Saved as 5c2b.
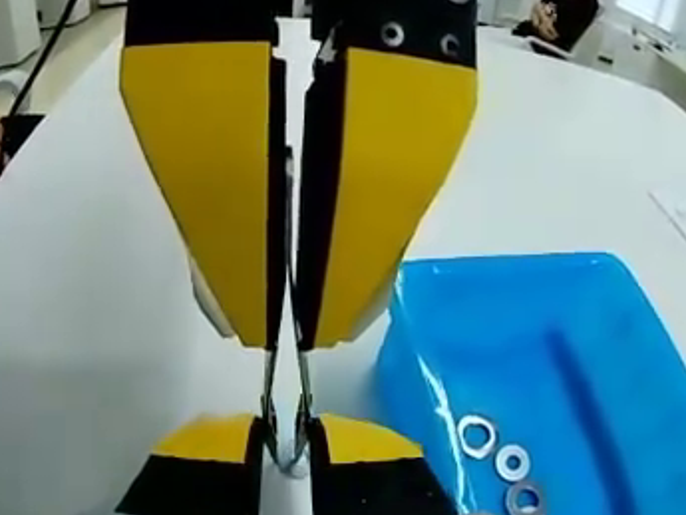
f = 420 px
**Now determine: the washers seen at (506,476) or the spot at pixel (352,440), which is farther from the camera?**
Looks like the washers seen at (506,476).

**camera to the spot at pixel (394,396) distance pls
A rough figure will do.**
Maybe 145 mm.

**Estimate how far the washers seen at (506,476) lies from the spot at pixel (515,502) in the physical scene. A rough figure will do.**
Roughly 12 mm.

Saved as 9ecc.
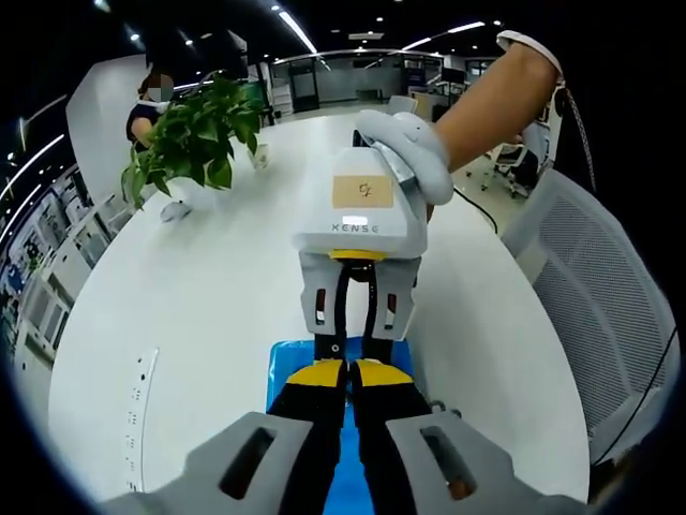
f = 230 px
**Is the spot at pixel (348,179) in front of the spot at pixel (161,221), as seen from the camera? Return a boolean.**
True

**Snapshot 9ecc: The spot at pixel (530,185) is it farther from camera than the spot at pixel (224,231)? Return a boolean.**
True

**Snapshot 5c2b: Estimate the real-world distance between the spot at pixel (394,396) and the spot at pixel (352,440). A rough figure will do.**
Estimated: 58 mm.

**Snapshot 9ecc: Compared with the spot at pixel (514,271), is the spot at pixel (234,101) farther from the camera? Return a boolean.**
True

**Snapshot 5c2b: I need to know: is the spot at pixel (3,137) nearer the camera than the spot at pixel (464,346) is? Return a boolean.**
False

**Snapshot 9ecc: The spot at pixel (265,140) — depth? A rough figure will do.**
About 1003 mm from the camera.

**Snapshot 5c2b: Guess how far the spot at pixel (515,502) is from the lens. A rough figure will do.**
The spot at pixel (515,502) sits about 132 mm away.

